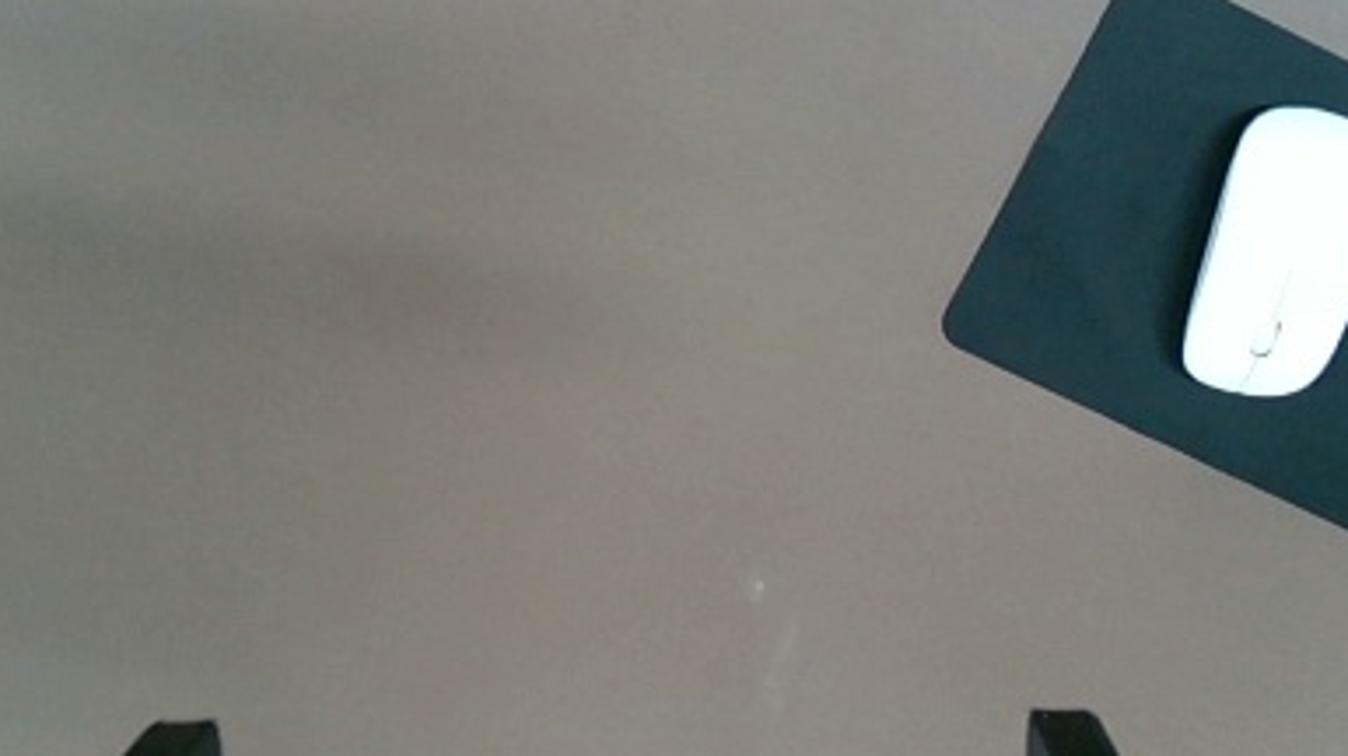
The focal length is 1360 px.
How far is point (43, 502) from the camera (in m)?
0.56
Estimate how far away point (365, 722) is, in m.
0.58
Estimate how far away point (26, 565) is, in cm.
56.9
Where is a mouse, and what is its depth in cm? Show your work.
Location: (1304, 194)
Opposite edges: (1246, 394), (1329, 112)
Size in the image = √((1329 − 1246)² + (394 − 112)²) = 294 px
Real size ≈ 11.0 cm
Depth = focal length × real size / size in the image = 1360 × 11.0 / 294 = 50.9 cm
